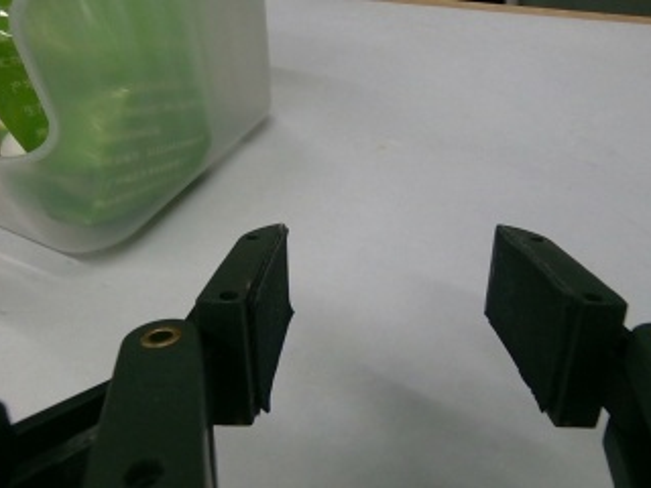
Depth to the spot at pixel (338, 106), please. 24.3 centimetres
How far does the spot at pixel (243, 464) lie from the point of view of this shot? 11.5 centimetres
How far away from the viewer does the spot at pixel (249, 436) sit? 12.1 centimetres
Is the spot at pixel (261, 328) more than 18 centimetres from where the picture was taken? nope
